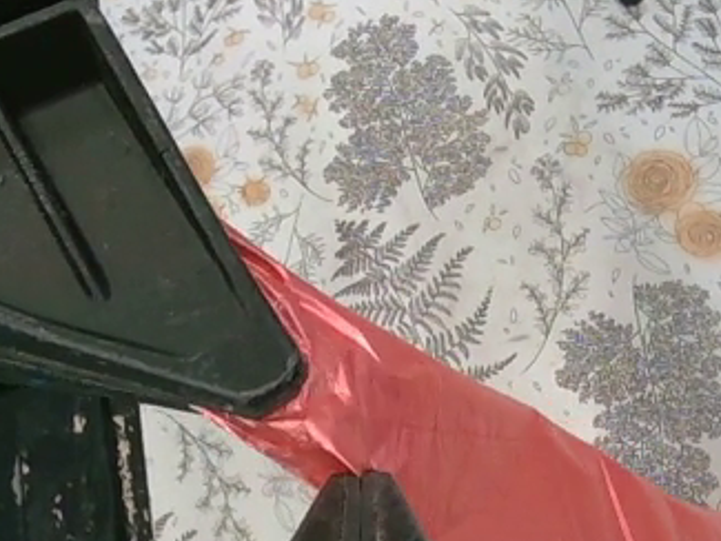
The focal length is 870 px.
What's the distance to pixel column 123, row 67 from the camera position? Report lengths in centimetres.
Its depth is about 15.6cm.
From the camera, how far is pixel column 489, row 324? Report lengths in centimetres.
49.0cm.
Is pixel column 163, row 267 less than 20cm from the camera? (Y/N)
Y
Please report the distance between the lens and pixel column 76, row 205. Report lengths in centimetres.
Depth: 15.3cm.
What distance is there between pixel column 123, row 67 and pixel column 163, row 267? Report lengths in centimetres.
Somewhere around 3.6cm.
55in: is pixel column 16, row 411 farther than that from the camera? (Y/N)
N
